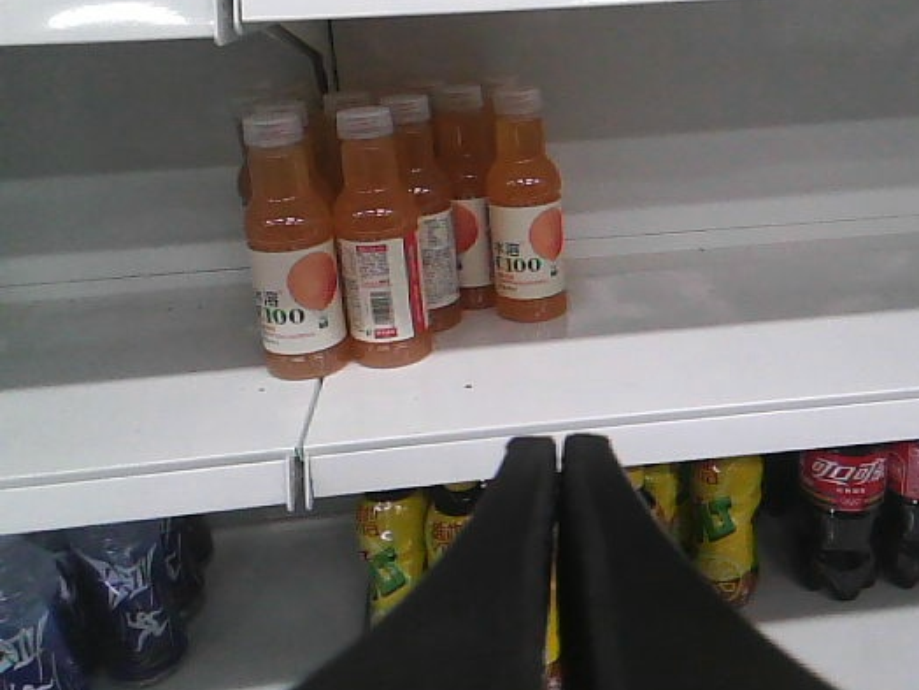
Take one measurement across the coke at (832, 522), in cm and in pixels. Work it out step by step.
Physical size ≈ 6.3 cm
Edge pixels: (804, 522), (874, 522)
Size in the image = 874 - 804 = 70 px
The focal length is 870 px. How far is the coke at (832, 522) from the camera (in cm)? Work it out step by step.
Depth = focal length * physical size / size in the image = 870 * 6.3 / 70 = 78.3 cm
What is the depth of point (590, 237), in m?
0.919
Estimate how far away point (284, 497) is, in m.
0.572
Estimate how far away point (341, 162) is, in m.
0.668
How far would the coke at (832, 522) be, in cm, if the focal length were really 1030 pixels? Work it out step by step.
Depth = focal length * physical size / size in the image = 1030 * 6.3 / 70 = 92.7 cm
